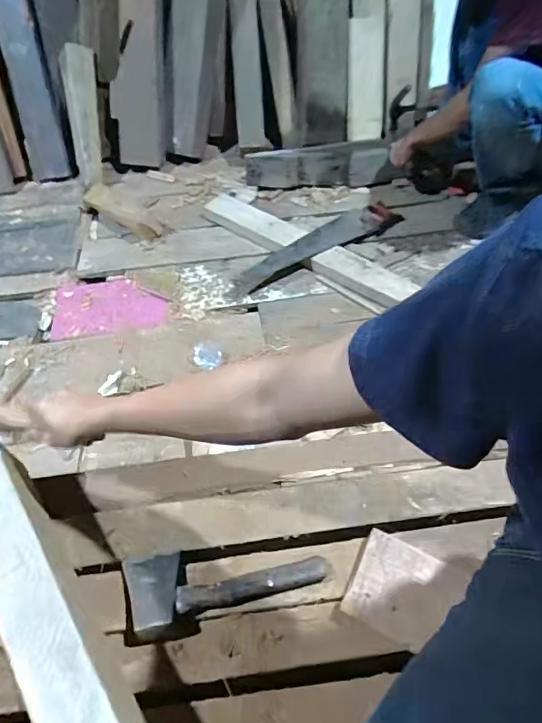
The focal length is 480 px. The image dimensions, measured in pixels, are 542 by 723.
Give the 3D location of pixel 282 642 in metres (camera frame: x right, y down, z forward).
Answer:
(0.015, 0.371, 0.628)

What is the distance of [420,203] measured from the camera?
1.51m

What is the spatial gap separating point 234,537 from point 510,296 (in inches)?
23.35

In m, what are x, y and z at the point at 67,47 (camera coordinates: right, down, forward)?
(-0.625, -0.963, 1.480)

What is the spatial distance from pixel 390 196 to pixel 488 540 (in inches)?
44.97

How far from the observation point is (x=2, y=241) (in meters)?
1.44

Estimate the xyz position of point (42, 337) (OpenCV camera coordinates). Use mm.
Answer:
(-580, -62, 1215)

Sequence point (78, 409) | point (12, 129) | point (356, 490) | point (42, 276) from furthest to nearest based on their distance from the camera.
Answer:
point (12, 129)
point (42, 276)
point (356, 490)
point (78, 409)

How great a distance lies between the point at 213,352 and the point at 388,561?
0.61m

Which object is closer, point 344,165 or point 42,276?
point 42,276

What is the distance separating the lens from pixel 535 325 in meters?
0.21

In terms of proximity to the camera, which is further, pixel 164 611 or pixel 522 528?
pixel 164 611

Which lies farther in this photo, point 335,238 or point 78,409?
point 335,238

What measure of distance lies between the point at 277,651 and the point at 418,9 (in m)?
1.82

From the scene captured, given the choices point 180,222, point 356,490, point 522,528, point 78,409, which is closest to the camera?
point 522,528

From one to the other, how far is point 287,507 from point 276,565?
0.09 m

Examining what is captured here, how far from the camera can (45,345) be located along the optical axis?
3.834 ft

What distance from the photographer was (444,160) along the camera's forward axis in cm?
151.1

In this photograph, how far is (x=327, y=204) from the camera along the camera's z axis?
150.0 cm

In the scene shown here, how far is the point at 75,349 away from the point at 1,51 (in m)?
1.07

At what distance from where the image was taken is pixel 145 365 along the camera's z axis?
1.10 metres

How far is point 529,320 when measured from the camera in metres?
0.22

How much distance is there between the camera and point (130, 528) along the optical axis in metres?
0.71
